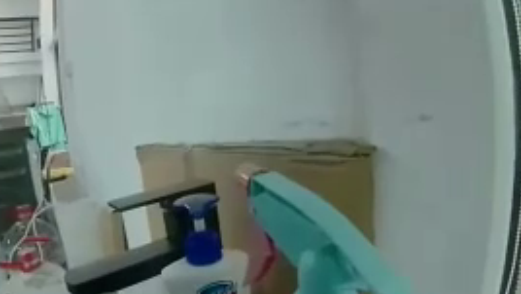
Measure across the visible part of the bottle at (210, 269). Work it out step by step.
Actual size ≈ 7.1 cm
Endpoints: (161, 275), (246, 265)
Size in the image = √((246 - 161)² + (275 - 265)²) = 86 px
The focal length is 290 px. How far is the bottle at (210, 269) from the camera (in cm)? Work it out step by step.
Depth = focal length × actual size / size in the image = 290 × 7.1 / 86 = 23.9 cm
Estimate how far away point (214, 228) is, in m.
0.241
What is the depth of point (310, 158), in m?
0.269
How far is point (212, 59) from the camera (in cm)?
42.3
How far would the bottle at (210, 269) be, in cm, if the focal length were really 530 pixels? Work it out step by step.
Depth = focal length × actual size / size in the image = 530 × 7.1 / 86 = 43.8 cm
